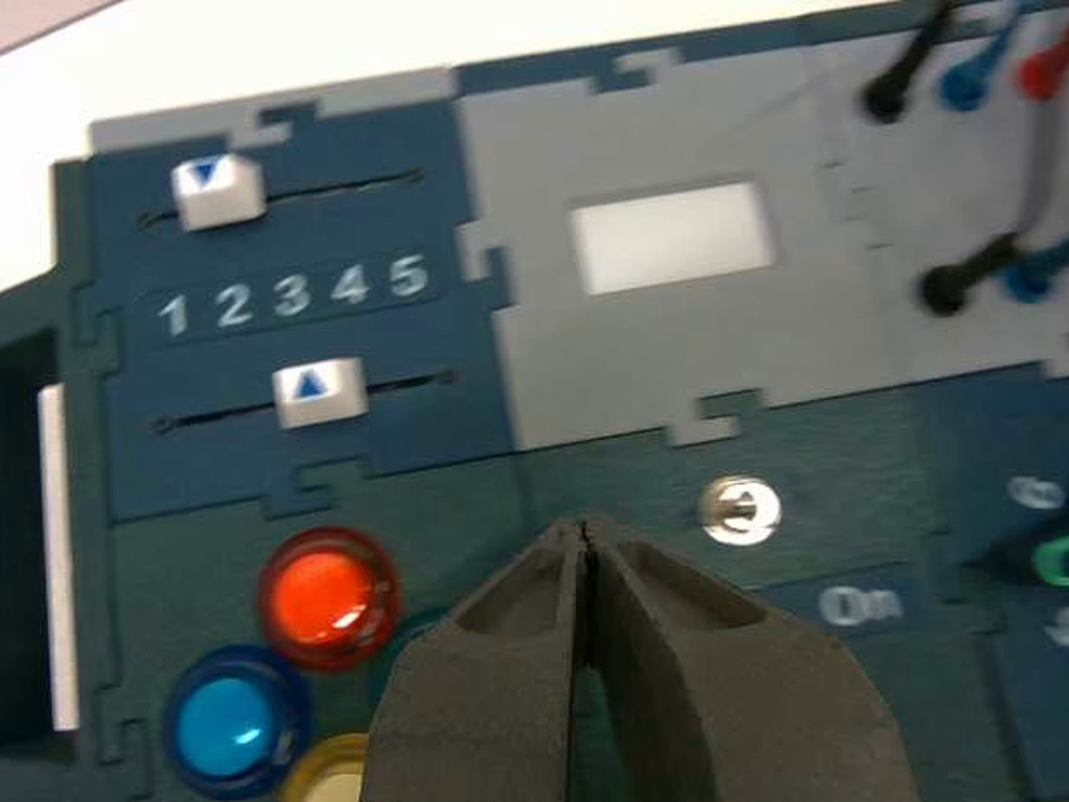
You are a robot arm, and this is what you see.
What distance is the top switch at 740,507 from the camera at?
17.9 centimetres
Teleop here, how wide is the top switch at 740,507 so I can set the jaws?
2.0 centimetres
